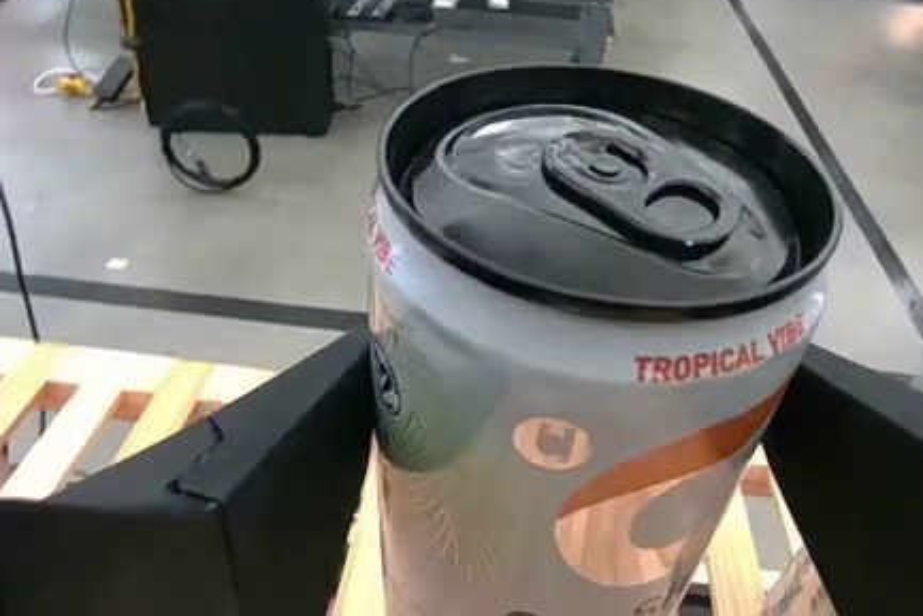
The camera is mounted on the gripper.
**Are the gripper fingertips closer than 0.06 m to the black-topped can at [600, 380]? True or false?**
True.

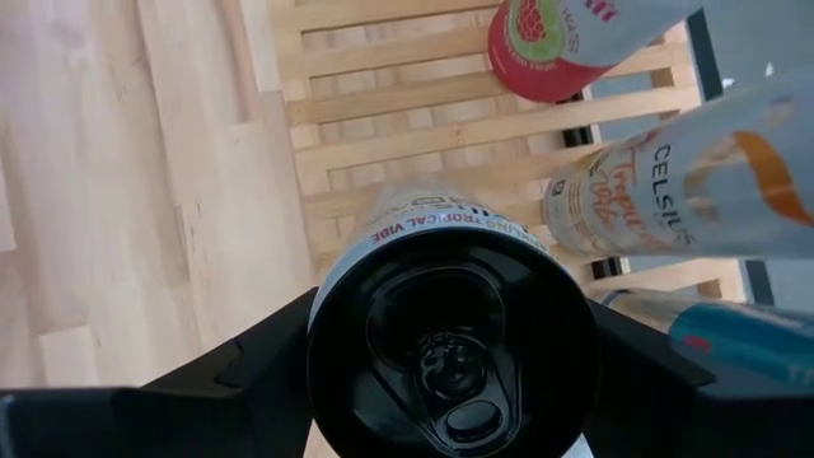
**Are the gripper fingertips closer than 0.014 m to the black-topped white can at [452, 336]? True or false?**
False.

